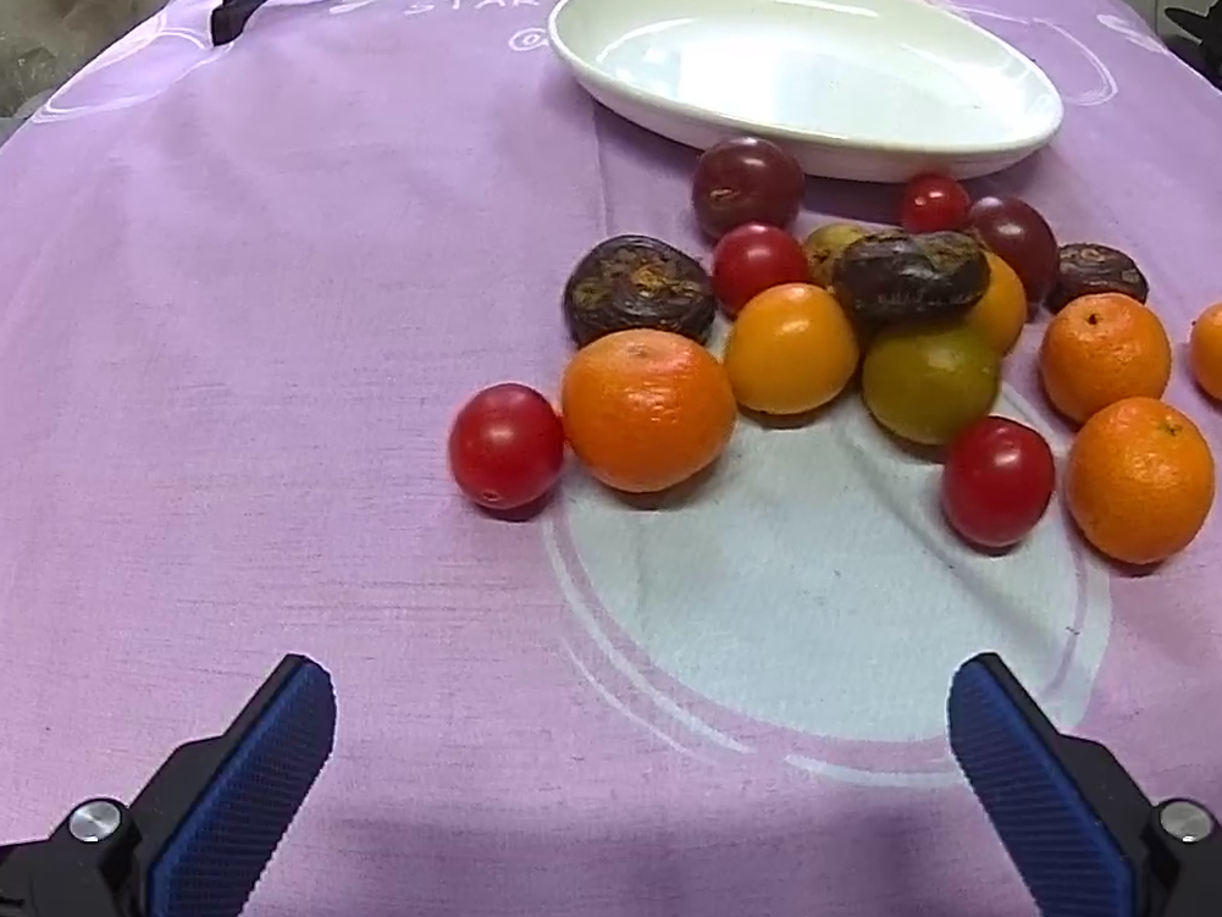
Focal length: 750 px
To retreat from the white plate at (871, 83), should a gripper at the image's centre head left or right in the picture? Left
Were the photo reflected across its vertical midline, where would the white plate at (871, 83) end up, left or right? Left
